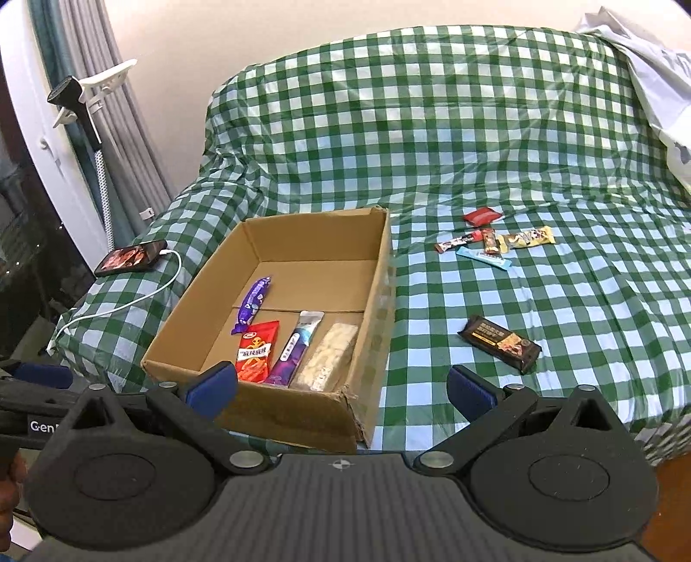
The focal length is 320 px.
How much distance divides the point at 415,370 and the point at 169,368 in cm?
31.2

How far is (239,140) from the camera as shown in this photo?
0.787 m

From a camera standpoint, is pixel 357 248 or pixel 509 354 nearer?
pixel 509 354

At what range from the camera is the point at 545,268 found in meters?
0.497

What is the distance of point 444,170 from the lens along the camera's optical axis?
720 mm

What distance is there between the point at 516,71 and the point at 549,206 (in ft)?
1.156

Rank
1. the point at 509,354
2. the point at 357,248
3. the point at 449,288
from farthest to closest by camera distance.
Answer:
the point at 357,248 → the point at 449,288 → the point at 509,354

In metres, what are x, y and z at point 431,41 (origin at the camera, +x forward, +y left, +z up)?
(0.590, -0.216, 0.596)

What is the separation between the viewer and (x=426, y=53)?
23.91 inches

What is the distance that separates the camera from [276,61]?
68.4cm

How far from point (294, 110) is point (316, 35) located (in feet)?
0.829

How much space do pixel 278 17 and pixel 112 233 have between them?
79.6cm

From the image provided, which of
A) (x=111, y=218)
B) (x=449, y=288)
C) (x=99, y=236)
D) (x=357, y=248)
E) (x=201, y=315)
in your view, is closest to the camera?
(x=201, y=315)

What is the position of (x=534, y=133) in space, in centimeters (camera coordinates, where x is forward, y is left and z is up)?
(62.7, -47.4, 38.3)

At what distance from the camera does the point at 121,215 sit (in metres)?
0.852

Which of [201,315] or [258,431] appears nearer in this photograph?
[258,431]

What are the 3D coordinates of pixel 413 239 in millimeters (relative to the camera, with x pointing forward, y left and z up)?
(644, -144, 101)

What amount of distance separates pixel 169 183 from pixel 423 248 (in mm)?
1028

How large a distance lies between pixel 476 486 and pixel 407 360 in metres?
0.394

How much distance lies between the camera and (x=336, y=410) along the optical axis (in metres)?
0.287

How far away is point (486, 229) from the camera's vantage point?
0.609m

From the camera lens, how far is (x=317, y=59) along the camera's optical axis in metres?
0.661
